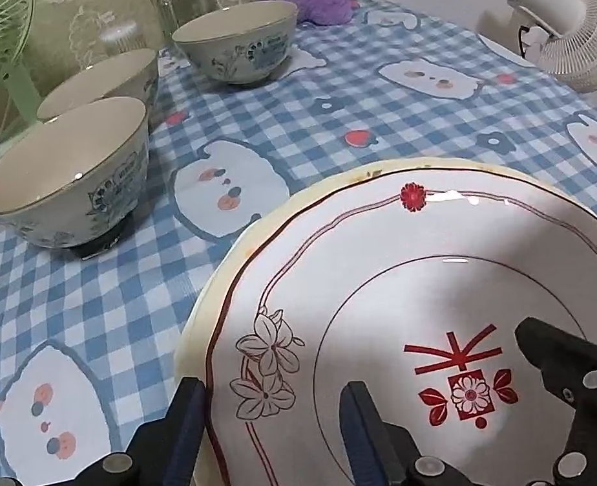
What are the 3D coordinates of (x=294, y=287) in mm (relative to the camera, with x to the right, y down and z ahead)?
(-2, 17, 150)

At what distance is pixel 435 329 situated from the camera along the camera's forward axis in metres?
0.151

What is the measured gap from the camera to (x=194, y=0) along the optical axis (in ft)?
1.409

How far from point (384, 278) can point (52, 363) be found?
0.622ft

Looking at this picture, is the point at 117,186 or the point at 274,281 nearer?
the point at 274,281

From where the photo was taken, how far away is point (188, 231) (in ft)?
0.807

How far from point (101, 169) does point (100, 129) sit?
3.68 inches

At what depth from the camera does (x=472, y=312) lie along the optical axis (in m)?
0.153

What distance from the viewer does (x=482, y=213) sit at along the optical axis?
16.4 cm

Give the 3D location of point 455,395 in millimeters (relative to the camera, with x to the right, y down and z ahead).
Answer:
(58, 53, 129)

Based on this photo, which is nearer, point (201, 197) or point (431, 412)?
point (431, 412)

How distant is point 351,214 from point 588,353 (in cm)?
10.8

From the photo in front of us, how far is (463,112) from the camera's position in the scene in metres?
0.298

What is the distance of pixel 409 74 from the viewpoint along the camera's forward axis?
1.172 feet

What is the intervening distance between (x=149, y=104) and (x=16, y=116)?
0.358 meters

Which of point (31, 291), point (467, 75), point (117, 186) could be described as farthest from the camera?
point (467, 75)

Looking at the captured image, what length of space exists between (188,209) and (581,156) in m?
0.299

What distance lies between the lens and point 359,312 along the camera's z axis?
0.156 m

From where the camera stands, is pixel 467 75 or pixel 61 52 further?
pixel 61 52

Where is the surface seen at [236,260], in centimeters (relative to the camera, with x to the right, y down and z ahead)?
(-2.4, 0.7, 15.4)

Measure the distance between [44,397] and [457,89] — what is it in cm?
39.6

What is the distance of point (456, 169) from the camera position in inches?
6.82

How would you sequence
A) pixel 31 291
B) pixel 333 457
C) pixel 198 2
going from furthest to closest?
pixel 198 2, pixel 31 291, pixel 333 457
